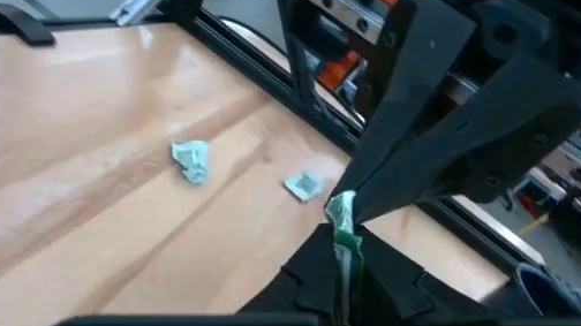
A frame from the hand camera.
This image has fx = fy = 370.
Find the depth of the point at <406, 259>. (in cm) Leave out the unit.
7.9
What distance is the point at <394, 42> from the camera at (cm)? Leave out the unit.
13.9
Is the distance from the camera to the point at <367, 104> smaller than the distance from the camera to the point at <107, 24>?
Yes.
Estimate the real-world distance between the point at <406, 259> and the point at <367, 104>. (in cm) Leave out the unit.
9.5
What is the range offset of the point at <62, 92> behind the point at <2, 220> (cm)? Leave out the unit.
10.2
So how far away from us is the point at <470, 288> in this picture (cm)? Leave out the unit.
43.1
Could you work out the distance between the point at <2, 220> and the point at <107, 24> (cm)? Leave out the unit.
29.8
